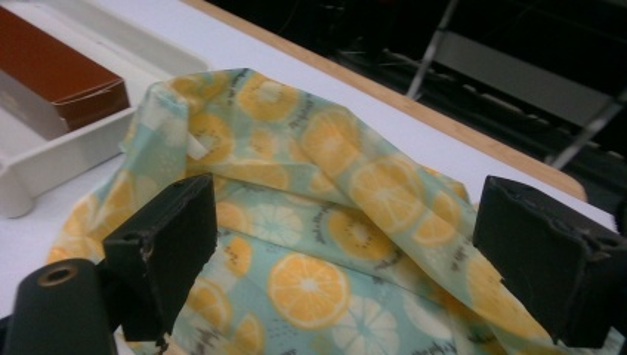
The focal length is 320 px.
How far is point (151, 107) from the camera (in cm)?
16.9
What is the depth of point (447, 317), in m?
0.210
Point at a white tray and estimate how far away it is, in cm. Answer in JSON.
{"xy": [40, 161], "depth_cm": 19.8}
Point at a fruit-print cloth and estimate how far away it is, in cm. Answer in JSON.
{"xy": [346, 271], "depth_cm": 22.1}
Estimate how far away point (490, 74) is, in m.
1.559
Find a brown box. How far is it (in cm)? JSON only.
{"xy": [61, 92], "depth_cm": 20.4}
